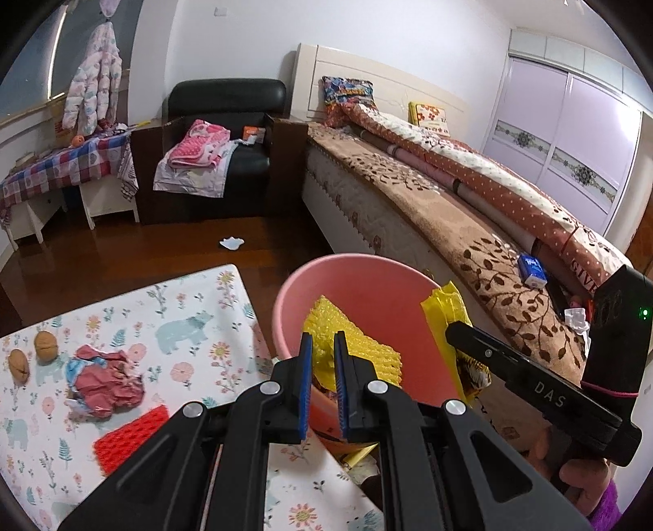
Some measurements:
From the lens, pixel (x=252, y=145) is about 122.1 cm away.
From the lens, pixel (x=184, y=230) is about 115.6 cm away.
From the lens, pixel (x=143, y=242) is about 103.9 cm away.
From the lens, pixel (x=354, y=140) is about 110.6 cm away.
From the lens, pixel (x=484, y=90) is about 172.2 cm away.
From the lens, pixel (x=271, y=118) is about 113.1 cm away.
